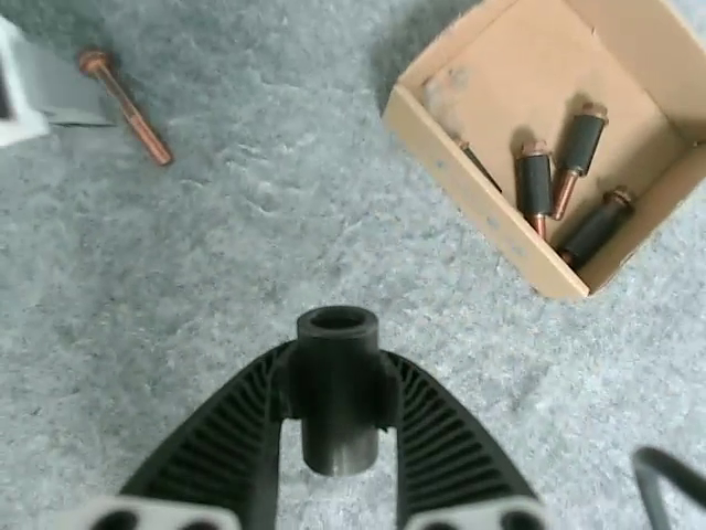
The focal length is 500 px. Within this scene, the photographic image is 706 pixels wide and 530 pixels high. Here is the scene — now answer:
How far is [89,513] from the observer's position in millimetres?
70

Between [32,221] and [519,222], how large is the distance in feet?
0.883

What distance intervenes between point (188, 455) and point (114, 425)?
23.0 cm

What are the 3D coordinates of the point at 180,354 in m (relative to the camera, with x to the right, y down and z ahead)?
(-0.107, 0.051, 0.286)

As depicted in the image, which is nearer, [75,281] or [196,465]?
[196,465]

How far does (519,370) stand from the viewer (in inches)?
12.17

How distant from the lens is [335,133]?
0.304 meters

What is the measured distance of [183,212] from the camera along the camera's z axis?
291 millimetres

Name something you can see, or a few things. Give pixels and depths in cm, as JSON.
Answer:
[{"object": "black sleeve", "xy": [337, 431], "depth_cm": 11.3}, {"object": "cardboard box", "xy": [487, 203], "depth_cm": 27.2}]

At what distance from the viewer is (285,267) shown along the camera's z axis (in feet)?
0.969

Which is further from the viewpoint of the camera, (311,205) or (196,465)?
(311,205)

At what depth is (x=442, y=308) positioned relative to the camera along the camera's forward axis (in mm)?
306

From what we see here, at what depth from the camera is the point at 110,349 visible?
0.282 metres

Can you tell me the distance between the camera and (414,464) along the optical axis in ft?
0.296

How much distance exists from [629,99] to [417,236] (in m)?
0.169

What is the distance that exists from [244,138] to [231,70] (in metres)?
0.042

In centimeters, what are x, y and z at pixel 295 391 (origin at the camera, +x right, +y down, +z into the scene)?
(-1.7, 2.9, 11.5)

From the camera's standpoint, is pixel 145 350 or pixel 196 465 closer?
pixel 196 465
